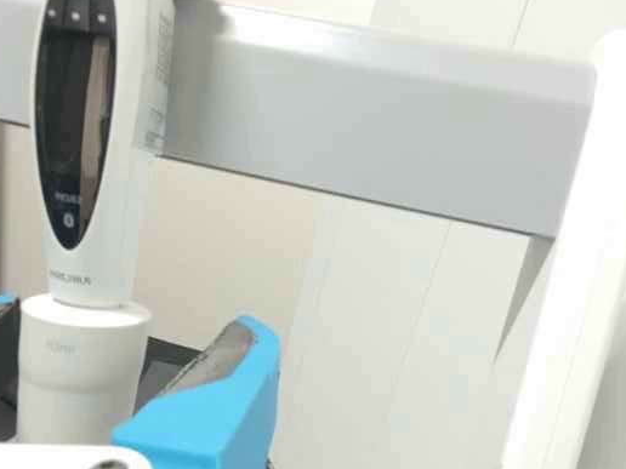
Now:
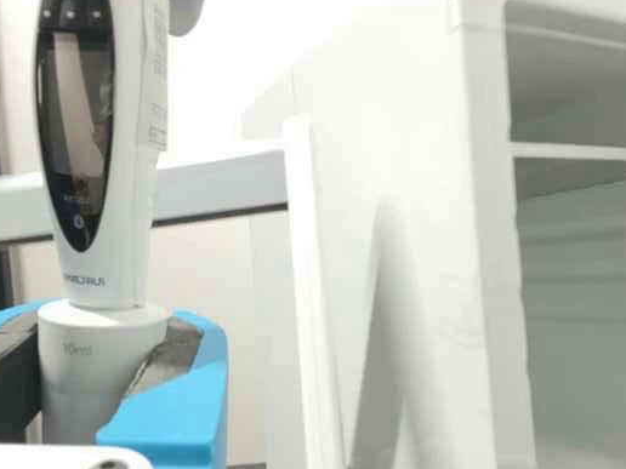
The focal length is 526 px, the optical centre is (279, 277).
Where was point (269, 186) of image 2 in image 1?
[533, 180]
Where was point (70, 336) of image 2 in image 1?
moved
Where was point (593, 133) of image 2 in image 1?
out of view
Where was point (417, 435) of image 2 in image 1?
out of view
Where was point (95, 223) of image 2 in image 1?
moved
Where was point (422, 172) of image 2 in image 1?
out of view
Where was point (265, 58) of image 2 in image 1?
out of view
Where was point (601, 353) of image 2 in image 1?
out of view
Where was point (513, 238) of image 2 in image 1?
out of view
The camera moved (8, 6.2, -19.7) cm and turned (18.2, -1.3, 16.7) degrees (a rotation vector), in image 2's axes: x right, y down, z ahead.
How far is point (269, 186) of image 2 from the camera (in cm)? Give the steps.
Same point in image 1: (533, 180)
Lens distortion: small
Without the rotation = (533, 180) rotated by (-18.2, 1.3, -16.7) degrees = (526, 276)
Shift in x = 526 - 269 = 257 px
Pixels from centre = 526 - 279 = 247 px
Depth = (focal length · move right - pixels from centre · move ahead) / shift = (526 · 8 - 247 · (-19.7)) / 257 = (4208 - (-4865.9)) / 257 = 9073.9 / 257 = 35.3 cm
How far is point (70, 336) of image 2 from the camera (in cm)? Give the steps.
Same point in image 1: it moved, so can't triangulate
Estimated depth ≈ 10.8 cm
